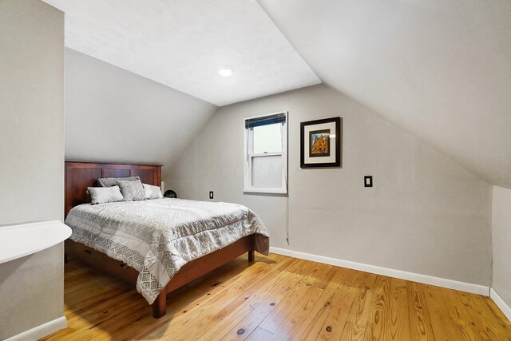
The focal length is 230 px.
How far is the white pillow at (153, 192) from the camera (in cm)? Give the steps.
Edges: (144, 191), (161, 191)
Real span ≈ 28.5 cm
Span in the image = 161 - 144 = 17 px
Distance from the camera = focal length * real span / span in the image = 230 * 28.5 / 17 = 385.6 cm
